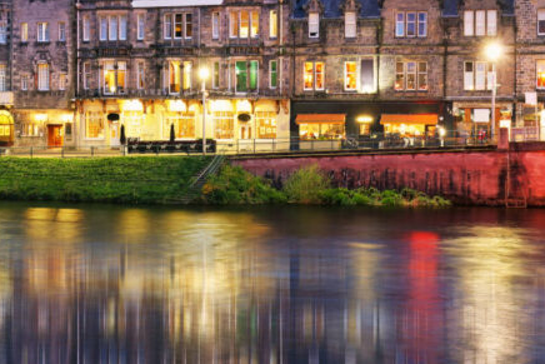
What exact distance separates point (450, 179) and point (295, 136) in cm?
1762

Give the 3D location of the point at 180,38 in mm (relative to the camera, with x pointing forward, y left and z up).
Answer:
(79028, 6890, 10772)

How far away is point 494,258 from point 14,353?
72.4 feet

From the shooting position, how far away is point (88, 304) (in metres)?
30.0

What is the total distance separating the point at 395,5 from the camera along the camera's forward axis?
75.4 metres

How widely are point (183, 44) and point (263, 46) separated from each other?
20.6ft

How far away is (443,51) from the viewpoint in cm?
7459

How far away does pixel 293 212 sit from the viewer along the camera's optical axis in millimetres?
57235

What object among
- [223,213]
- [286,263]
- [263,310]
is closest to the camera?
[263,310]

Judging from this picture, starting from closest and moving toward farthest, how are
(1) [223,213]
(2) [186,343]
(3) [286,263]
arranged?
(2) [186,343]
(3) [286,263]
(1) [223,213]

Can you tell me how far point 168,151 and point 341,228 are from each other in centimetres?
2106

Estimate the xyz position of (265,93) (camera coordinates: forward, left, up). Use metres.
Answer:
(77.01, 0.51, 6.46)

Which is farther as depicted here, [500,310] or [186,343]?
[500,310]

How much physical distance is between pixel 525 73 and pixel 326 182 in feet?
64.7

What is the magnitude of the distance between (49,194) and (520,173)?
27447 millimetres

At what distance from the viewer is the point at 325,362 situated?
2323 cm

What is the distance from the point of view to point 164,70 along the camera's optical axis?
261 feet

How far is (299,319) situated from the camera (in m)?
28.3

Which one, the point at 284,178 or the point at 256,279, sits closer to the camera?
the point at 256,279

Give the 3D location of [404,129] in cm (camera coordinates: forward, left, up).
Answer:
(7482, -924, 369)

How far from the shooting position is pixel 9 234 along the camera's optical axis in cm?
4674

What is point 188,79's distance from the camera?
78759 mm

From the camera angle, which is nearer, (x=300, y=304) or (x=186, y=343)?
(x=186, y=343)
